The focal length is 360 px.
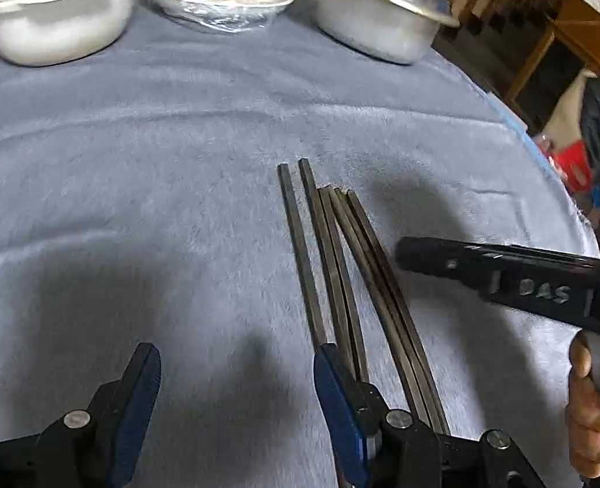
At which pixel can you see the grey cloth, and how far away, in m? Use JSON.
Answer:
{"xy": [96, 188], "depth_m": 0.188}

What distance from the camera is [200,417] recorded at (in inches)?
5.59

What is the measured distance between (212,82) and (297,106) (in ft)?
0.25

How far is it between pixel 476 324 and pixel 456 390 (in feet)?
0.17

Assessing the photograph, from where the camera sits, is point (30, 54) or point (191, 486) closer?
point (191, 486)

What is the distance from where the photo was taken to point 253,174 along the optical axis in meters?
0.23

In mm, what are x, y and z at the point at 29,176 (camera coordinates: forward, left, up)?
(177, 170, 47)

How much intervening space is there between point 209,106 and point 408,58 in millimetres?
310

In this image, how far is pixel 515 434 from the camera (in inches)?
7.34

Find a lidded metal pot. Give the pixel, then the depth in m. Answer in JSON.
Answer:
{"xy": [380, 8], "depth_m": 0.349}

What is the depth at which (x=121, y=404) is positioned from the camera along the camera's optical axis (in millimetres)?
74

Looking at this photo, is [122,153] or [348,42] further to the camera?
[348,42]

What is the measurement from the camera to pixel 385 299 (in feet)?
0.68

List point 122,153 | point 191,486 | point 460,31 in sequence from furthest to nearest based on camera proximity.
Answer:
point 460,31, point 122,153, point 191,486

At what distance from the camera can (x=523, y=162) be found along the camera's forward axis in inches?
15.98

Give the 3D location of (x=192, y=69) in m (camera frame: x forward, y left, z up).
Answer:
(0.284, 0.090, 0.159)

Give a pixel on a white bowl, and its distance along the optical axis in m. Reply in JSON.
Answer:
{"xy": [50, 19], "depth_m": 0.201}

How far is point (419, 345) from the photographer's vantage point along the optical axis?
0.650 ft

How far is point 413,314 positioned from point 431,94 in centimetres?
32.3

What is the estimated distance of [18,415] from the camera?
10.9 cm
